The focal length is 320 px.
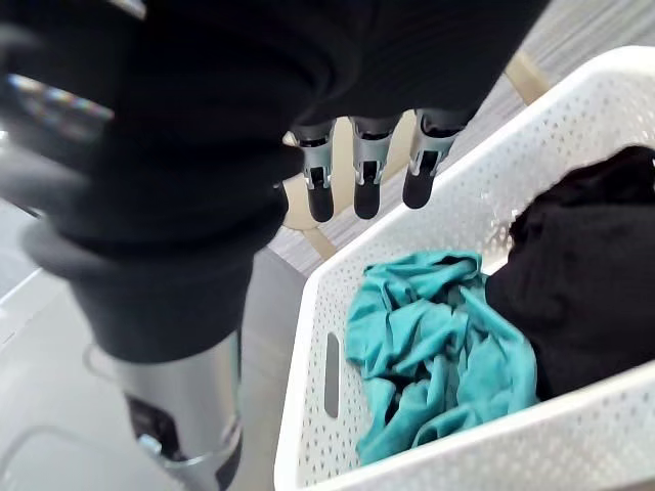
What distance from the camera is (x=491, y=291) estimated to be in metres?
0.334

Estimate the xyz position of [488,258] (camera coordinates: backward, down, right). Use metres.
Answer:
(-0.400, -0.003, 0.218)

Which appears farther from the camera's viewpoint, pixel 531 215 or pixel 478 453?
pixel 531 215

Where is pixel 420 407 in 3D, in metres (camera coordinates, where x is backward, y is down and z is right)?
(-0.300, 0.136, 0.100)

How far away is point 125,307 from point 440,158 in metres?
0.137

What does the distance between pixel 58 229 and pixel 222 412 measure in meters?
0.057

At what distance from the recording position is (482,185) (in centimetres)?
37.2

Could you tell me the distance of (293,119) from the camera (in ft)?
0.202

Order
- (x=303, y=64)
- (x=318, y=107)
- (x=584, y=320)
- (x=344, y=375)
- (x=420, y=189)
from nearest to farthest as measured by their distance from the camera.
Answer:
(x=303, y=64)
(x=318, y=107)
(x=420, y=189)
(x=584, y=320)
(x=344, y=375)

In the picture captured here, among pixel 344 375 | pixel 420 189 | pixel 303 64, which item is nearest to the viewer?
pixel 303 64

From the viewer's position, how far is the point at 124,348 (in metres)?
0.068

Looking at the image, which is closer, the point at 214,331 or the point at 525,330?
the point at 214,331

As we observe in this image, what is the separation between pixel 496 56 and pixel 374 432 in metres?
0.321

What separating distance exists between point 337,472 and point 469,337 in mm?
180

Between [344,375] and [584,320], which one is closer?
[584,320]

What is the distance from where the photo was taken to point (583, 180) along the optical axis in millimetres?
312

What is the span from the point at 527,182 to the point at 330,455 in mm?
350

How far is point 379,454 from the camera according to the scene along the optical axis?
0.966ft

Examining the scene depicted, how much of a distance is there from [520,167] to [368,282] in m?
0.211

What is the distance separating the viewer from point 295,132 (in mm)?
148

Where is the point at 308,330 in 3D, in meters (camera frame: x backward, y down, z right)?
(-0.363, 0.079, -0.004)

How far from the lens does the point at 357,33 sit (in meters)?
0.058

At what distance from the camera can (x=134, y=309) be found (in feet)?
0.204
